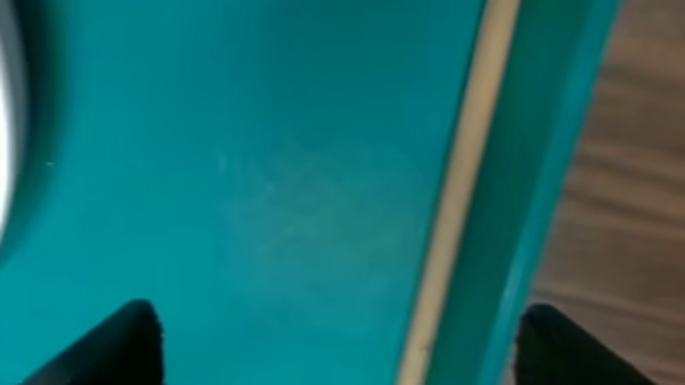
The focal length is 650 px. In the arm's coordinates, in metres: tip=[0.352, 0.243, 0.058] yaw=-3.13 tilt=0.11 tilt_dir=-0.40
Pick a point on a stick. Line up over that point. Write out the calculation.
Stick: at (477, 119)
Where the gripper would land: (365, 148)
Gap right in the picture ≈ 0.025 m
Gap up in the picture ≈ 0.010 m
Picture right, in the arm's axes = (cos(yaw), sin(yaw)) = (cos(-3.13), sin(-3.13)) = (-1.000, -0.012)
Picture up, in the arm's axes = (-sin(yaw), cos(yaw)) = (0.012, -1.000)
Move = gap right · picture right + gap up · picture up = 0.025 · (-1.000, -0.012) + 0.010 · (0.012, -1.000) = (-0.025, -0.010) m
Target = tip + move = (0.352, 0.243) + (-0.025, -0.010) = (0.327, 0.233) m
Distance to move = √((-0.025)² + (-0.010)²) = 0.027 m
Lined up before moving (within 0.02 m)? 0.027 ≥ 0.02, so no
